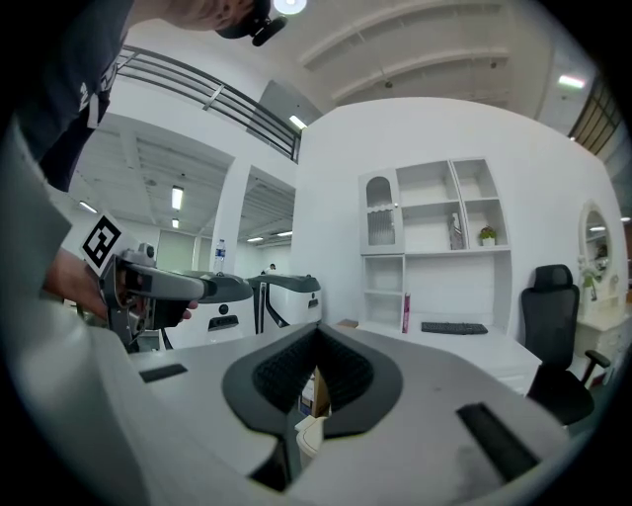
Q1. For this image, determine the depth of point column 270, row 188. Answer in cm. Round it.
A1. 261 cm

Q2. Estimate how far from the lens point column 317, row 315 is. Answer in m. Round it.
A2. 1.37 m

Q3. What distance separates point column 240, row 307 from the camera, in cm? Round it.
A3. 77 cm

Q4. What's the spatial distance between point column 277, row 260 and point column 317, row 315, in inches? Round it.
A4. 166 in

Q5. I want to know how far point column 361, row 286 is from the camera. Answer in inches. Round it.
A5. 41 in

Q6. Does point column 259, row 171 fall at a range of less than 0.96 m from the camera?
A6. No

